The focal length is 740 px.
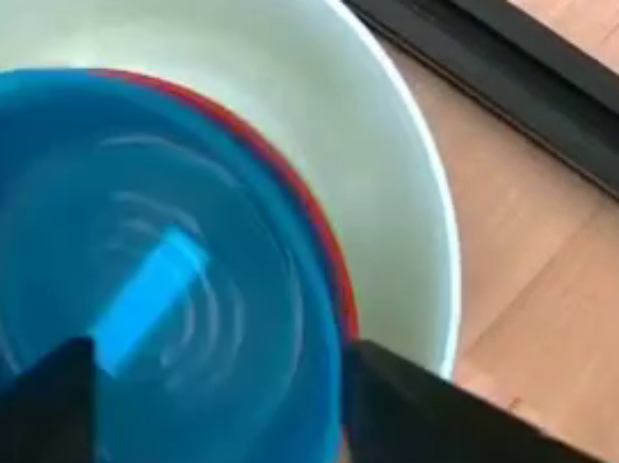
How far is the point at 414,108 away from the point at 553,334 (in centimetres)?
7.7

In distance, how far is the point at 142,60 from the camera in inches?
8.32

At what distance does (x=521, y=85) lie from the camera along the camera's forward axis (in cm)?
20.0

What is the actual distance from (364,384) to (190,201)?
0.322 feet

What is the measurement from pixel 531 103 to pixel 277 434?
0.338 ft

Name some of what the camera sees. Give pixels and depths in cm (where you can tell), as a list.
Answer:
- red bowl (314, 213)
- teal bowl (183, 423): 18.8 cm

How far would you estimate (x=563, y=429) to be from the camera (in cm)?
21.1

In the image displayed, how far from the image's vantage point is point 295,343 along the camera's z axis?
0.589ft

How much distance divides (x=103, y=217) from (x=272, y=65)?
6.1 centimetres

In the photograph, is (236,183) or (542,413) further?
(542,413)

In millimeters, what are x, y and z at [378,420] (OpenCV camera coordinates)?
(8, 23, 95)

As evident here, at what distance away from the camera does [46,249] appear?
7.61 inches

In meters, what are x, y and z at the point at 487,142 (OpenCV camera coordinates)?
(0.045, -0.023, 0.209)

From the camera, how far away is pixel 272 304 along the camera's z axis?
0.600 feet

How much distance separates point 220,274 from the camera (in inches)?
7.35

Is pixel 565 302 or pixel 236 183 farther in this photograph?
pixel 565 302

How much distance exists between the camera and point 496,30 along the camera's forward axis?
7.84 inches
